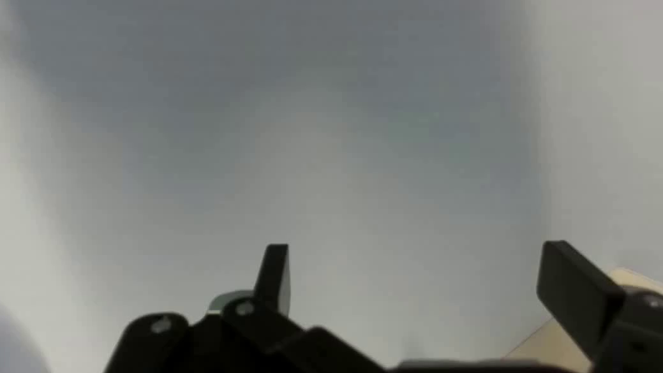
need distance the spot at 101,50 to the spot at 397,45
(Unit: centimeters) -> 17.2
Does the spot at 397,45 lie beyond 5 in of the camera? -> Yes.
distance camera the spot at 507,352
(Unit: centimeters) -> 37.5
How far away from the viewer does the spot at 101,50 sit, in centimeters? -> 25.7
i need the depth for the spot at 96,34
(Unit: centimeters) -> 25.5
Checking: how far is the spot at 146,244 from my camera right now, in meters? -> 0.285
